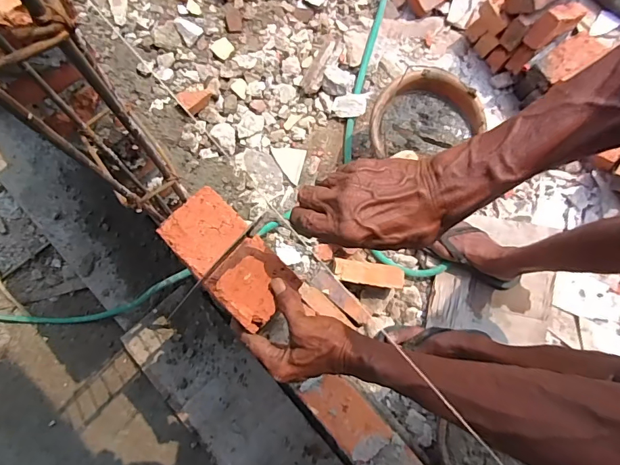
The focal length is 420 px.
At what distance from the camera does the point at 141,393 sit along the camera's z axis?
136.1cm

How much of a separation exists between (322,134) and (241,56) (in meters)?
0.31

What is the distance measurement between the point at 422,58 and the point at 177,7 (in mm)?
700

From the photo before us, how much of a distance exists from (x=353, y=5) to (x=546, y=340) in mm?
1020

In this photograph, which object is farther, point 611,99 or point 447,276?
point 447,276

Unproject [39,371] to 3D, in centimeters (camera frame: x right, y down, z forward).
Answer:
(-92.5, 47.5, 135.0)

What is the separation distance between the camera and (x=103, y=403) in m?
1.34

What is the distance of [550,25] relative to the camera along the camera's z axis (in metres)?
1.01

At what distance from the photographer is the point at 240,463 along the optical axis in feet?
4.28

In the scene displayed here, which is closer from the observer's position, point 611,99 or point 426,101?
point 611,99

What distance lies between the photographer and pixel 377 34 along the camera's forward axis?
118.6cm

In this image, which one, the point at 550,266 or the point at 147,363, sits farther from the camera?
the point at 147,363

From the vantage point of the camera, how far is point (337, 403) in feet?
2.40

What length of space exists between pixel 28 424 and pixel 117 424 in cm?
29.5

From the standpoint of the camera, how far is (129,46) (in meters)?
1.11

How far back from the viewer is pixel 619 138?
0.31m

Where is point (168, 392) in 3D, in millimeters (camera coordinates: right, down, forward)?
(-462, 520, 1325)

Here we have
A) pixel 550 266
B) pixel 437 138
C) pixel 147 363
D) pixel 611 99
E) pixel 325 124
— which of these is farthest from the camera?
pixel 147 363

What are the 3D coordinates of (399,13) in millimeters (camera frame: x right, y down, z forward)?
(245, -612, 1203)

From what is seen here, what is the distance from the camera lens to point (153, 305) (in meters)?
1.38

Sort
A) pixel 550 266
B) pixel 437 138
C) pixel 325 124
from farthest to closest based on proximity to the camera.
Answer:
pixel 325 124
pixel 437 138
pixel 550 266

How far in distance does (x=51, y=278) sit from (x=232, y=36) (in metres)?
1.02

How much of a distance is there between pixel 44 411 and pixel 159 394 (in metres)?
0.39
